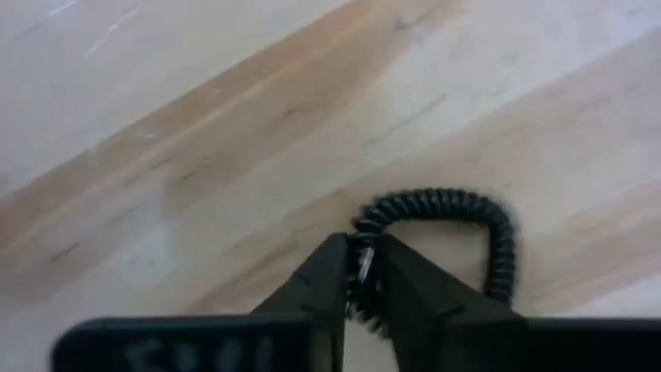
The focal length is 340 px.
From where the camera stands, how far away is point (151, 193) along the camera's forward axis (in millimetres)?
96

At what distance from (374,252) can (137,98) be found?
0.078 meters

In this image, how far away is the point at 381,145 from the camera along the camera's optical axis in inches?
3.57

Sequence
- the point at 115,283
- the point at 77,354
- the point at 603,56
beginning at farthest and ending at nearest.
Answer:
the point at 115,283 > the point at 603,56 > the point at 77,354

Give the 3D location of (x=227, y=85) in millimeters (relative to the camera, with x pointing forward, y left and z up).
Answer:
(88, 28, 27)

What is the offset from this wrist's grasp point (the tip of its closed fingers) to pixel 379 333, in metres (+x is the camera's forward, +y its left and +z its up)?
(-0.009, -0.004, -0.025)

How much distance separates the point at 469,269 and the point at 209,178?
7.8 cm

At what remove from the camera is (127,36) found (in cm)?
8.6

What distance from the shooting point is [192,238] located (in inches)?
3.91

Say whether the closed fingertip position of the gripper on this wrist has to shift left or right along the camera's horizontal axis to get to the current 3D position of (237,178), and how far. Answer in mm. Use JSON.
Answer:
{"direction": "left", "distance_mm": 37}

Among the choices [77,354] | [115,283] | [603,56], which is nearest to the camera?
[77,354]

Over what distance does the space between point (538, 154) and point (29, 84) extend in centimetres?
13.9

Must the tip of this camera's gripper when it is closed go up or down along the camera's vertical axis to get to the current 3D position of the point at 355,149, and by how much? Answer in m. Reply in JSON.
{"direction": "up", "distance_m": 0.030}

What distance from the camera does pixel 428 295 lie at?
2.62 inches

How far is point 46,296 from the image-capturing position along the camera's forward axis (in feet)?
0.347

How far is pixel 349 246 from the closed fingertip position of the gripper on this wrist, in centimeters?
1.5

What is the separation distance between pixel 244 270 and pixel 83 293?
2.11 inches

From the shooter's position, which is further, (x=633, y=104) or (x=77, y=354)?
(x=633, y=104)

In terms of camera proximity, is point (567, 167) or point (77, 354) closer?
point (77, 354)

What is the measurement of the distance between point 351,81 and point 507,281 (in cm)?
6.9

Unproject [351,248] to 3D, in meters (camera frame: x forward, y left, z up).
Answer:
(0.096, -0.005, -0.017)

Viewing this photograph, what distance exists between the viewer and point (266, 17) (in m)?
0.084

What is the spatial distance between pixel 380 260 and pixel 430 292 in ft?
0.088

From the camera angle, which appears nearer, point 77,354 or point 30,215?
point 77,354

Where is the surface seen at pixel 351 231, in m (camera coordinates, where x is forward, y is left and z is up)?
(0.097, -0.005, -0.012)

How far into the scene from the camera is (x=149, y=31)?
0.086 meters

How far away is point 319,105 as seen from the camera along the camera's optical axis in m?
0.089
